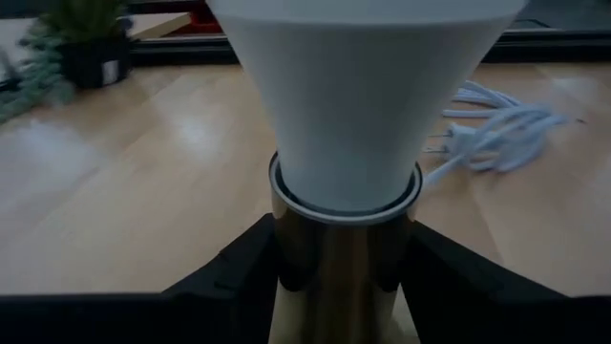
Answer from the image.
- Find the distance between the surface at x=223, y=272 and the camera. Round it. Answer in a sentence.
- The surface at x=223, y=272 sits 0.07 meters from the camera.
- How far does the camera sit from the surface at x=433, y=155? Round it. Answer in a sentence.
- The camera's distance to the surface at x=433, y=155 comes out to 0.22 meters.
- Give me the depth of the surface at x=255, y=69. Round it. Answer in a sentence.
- The camera's distance to the surface at x=255, y=69 comes out to 0.06 meters.
